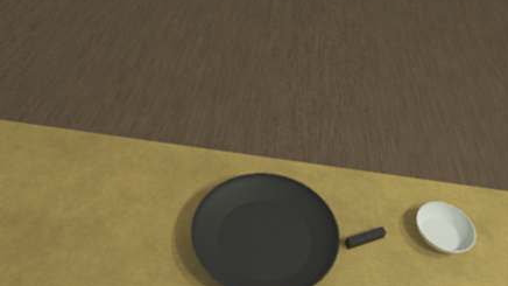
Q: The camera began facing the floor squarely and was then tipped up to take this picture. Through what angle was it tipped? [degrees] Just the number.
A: 46
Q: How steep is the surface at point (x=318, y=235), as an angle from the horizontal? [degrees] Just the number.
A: 24
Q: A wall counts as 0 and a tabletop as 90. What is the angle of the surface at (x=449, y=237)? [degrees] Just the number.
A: 90
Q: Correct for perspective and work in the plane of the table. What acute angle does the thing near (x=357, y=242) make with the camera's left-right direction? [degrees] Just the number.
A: 21
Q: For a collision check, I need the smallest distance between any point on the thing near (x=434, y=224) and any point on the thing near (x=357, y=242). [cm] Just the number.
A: 5.1
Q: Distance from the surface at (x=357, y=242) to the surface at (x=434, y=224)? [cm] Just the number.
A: 14.7
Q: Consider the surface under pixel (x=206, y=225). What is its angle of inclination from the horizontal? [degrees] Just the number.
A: 28
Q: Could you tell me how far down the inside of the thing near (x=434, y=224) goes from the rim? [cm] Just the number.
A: 2.2
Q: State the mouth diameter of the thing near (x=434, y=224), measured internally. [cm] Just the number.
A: 9.0
